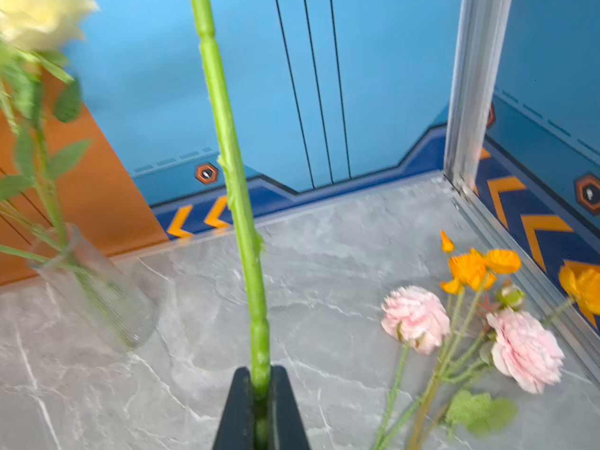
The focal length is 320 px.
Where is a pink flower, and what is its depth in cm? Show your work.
Location: (529, 357)
Opposite edges: (494, 364), (552, 333)
Apparent size = sqrt((552 - 494)^2 + (364 - 333)^2) = 66 px
True size: about 6.2 cm
Depth = focal length * true size / apparent size = 320 * 6.2 / 66 = 30.1 cm
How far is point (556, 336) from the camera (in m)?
0.359
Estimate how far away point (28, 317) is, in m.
0.614
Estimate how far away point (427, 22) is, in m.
0.463
